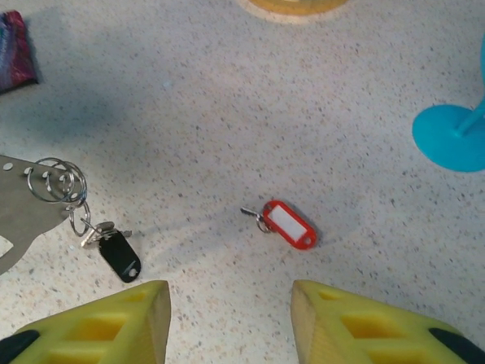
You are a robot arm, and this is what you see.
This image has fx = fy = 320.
<question>How much further along its pointing direction must the tool tip go to reach the level of the black tag located at column 120, row 256 (mm)? Digits only.</question>
<answer>125</answer>
<question>Are my finger tips less than 200 mm off from the red-headed key located at column 290, row 225? (Y/N)</question>
<answer>Y</answer>
<question>From the jaws, how far left or right is the black tag located at column 120, row 256 (mm)? Digits only. Count right as positive.</question>
<answer>-83</answer>
